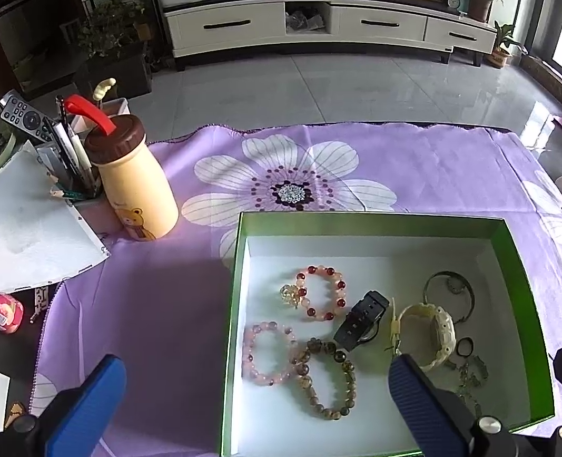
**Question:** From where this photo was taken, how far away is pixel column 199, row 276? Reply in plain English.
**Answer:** Along the camera's viewing axis, pixel column 199, row 276 is 33.0 cm out.

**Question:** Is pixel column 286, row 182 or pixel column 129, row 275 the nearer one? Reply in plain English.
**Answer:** Of pixel column 286, row 182 and pixel column 129, row 275, the camera is closer to pixel column 129, row 275.

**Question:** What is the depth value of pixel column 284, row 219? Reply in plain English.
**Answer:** Measured from the camera, pixel column 284, row 219 is 29.5 cm away.

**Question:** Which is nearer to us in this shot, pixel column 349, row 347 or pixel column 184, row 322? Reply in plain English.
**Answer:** From the camera's viewpoint, the closer of pixel column 349, row 347 and pixel column 184, row 322 is pixel column 349, row 347.

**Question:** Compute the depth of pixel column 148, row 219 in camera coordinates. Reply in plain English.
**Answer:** In camera coordinates, pixel column 148, row 219 has a depth of 33.6 cm.

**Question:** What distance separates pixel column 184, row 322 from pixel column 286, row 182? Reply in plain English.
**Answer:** The vector from pixel column 184, row 322 to pixel column 286, row 182 has a length of 21.6 cm.

